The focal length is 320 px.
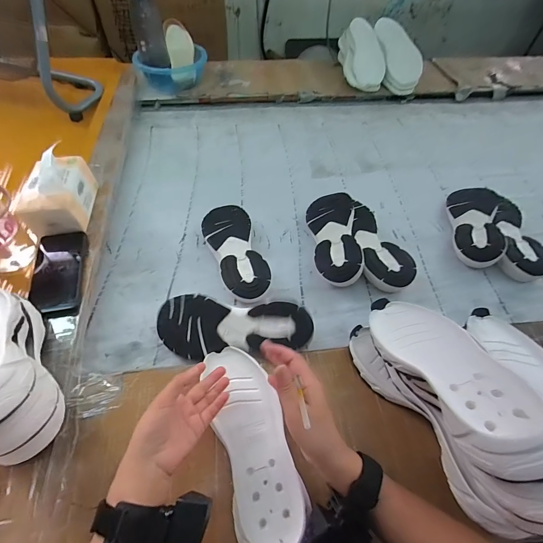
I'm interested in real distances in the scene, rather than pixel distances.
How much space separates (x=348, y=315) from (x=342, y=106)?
815mm

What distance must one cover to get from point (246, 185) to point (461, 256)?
51.3cm

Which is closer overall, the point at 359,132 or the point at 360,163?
the point at 360,163

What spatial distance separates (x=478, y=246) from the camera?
0.654 metres

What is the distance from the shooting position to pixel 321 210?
71.4cm

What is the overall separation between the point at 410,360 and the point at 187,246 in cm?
48.4

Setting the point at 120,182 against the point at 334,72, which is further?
the point at 334,72

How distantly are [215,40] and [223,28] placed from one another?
7.2 cm

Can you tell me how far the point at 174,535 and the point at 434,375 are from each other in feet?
1.019

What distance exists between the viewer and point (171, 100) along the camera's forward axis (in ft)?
3.259

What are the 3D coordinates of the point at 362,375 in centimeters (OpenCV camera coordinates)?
(13.8, 15.8, 48.9)

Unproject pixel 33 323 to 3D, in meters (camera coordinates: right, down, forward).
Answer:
(-0.350, 0.076, 0.474)

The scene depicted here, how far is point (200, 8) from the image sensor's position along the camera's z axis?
1.680 meters

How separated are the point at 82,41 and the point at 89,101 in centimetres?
127.8

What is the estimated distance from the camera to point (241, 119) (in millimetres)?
978

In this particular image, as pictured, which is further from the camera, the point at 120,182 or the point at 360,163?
the point at 360,163

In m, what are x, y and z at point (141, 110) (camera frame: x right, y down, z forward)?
(-0.395, -0.489, 0.974)

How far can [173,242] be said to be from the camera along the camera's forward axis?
69.1 centimetres

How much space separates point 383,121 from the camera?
103.8 centimetres

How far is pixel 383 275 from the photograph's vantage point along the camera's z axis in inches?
23.79

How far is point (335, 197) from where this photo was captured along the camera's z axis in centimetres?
72.9

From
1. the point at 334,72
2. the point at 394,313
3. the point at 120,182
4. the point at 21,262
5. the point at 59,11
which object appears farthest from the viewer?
the point at 59,11

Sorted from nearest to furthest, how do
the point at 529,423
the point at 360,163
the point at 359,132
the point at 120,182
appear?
the point at 529,423, the point at 120,182, the point at 360,163, the point at 359,132
